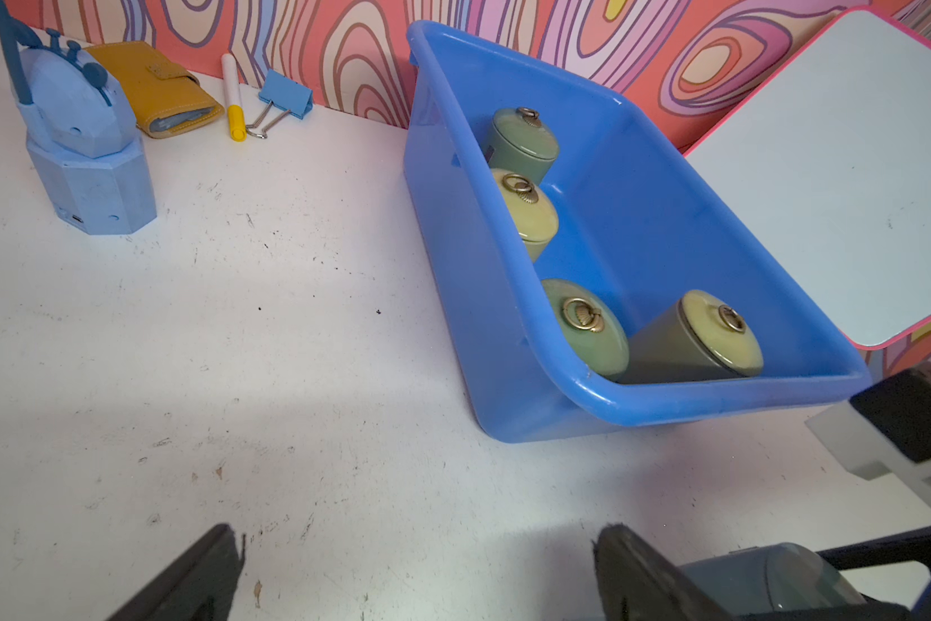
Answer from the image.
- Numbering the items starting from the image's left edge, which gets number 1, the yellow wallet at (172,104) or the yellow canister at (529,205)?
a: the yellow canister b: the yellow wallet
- b
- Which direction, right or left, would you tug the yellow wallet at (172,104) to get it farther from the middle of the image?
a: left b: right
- a
